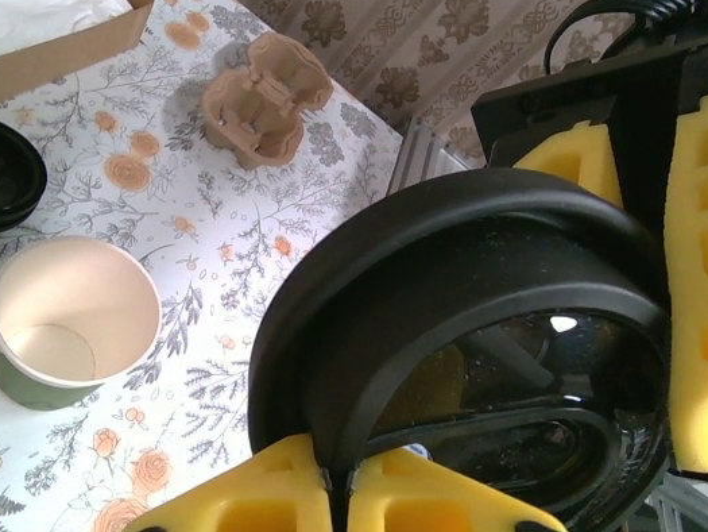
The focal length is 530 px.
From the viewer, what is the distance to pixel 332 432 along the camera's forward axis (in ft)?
0.254

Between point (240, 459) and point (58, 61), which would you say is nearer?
point (240, 459)

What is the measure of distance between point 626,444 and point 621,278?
37mm

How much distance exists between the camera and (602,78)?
0.421ft

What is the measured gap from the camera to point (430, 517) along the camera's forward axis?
0.071 m

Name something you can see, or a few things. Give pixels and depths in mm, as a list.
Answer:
- takeout coffee [74, 320]: 360 mm
- black lid [461, 288]: 76 mm
- brown cup carrier [262, 100]: 567 mm

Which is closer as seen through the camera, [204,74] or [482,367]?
[482,367]

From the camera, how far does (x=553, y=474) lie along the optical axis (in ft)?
0.345

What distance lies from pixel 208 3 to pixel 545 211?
0.680 metres

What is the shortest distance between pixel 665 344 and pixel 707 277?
0.012 m

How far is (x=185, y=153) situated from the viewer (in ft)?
1.693

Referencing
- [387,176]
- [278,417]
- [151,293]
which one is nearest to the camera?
[278,417]

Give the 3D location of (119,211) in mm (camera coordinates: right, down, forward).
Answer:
(-202, -47, 442)

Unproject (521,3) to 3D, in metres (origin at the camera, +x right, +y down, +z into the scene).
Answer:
(0.212, -0.334, 0.678)

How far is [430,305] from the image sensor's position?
7.6 cm

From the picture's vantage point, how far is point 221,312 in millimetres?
459

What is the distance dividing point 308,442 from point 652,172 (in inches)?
4.23

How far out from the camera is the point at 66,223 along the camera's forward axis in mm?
409
